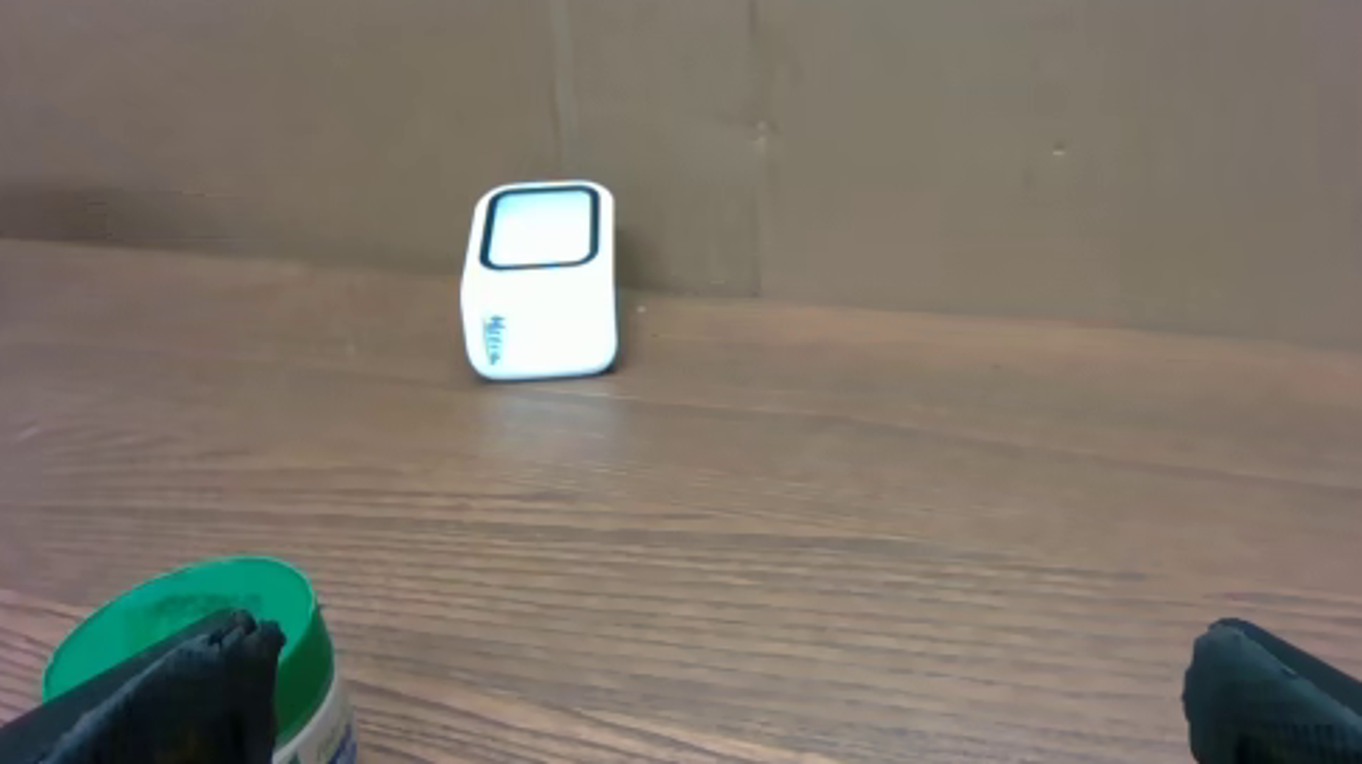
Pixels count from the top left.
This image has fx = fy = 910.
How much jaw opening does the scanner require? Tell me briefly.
Roughly 90 millimeters.
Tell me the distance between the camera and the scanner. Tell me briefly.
Approximately 533 millimeters.
